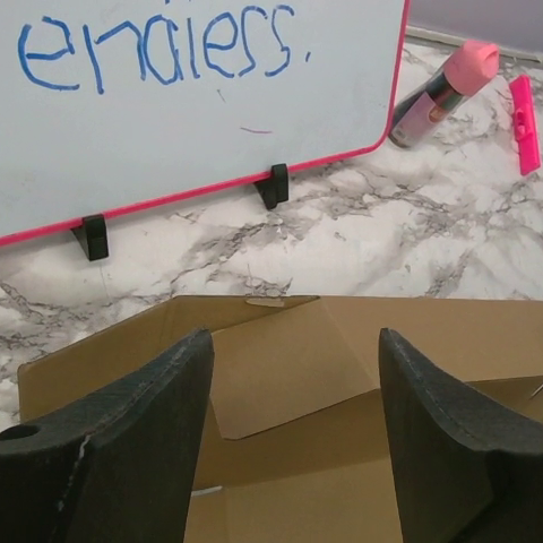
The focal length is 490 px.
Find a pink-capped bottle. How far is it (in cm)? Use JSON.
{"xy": [467, 70], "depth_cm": 43.8}
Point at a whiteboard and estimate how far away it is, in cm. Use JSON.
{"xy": [35, 113], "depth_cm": 26.9}
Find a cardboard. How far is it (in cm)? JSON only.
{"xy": [294, 477], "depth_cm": 34.7}
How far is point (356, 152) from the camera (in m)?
0.45
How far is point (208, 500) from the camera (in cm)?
31.6
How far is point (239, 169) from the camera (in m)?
0.38
